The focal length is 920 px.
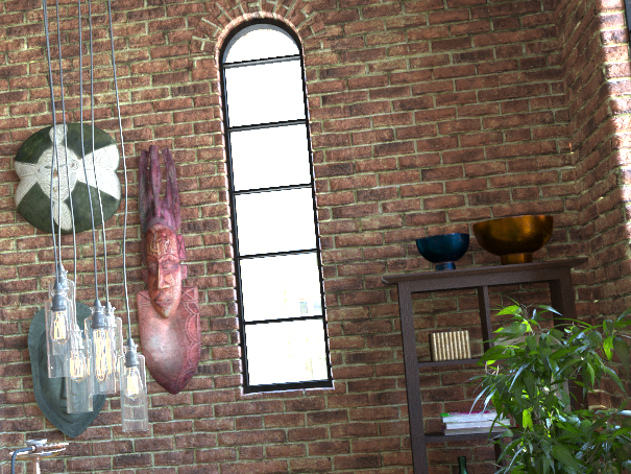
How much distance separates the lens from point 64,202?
164 inches

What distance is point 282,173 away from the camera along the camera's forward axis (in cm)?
438

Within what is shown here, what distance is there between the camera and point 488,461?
4056 millimetres

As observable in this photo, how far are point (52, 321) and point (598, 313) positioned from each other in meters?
2.39

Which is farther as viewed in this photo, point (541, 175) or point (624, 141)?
point (541, 175)

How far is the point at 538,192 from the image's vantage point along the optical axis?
416 cm

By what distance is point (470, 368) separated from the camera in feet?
13.4

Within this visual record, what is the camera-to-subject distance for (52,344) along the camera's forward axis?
8.29 feet

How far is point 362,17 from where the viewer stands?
14.1ft

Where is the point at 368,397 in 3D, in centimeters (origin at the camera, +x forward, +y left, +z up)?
(411, -24, -71)

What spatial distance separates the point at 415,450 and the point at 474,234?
1013 mm

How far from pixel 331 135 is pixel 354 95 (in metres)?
0.21

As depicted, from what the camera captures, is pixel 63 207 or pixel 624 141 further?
pixel 63 207

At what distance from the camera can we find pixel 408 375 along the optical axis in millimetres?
3770

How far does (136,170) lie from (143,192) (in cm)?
15

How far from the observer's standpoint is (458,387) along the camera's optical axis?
13.4 ft

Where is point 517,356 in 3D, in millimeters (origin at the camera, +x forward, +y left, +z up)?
(2840, -611, -362)

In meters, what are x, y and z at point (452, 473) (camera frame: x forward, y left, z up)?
(4.06, -0.59, -1.03)

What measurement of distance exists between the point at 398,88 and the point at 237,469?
1.88 metres

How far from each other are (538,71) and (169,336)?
6.72 feet
